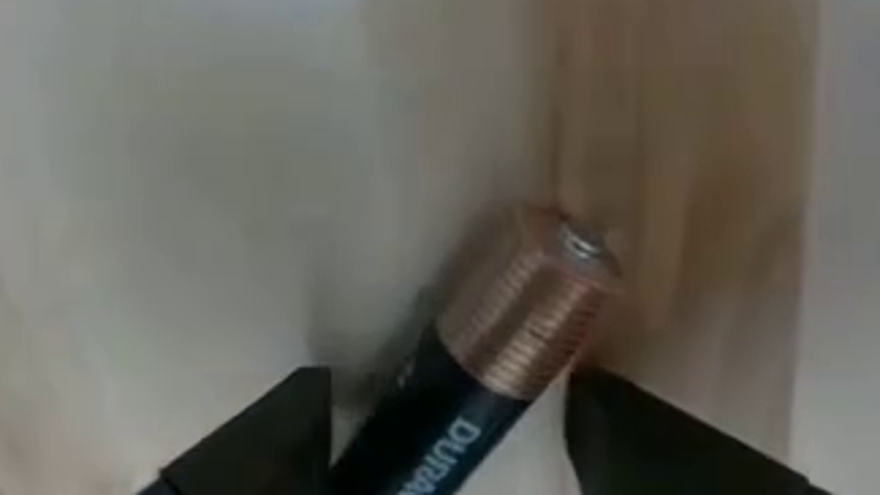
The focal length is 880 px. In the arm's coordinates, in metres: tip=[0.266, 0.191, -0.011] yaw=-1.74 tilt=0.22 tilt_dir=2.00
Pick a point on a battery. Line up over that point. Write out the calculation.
Battery: pixel (511, 330)
Going straight down, the gripper lands at: (464, 415)
Gap right in the picture: about 0.005 m
Gap up in the picture: about 0.022 m
Picture right, in the arm's axes = (cos(yaw), sin(yaw)) = (cos(-1.74), sin(-1.74)) = (-0.168, -0.986)
Picture up, in the arm's axes = (-sin(yaw), cos(yaw)) = (0.986, -0.168)
Move = gap right * picture right + gap up * picture up = 0.005 * (-0.168, -0.986) + 0.022 * (0.986, -0.168) = (0.021, -0.009) m
Target = tip + move = (0.266, 0.191) + (0.021, -0.009) = (0.287, 0.182) m
Length of the move = sqrt(0.021^2 + (-0.009)^2) = 0.023 m
Lined up before the move (within 0.02 m)? 0.023 >= 0.02, so no
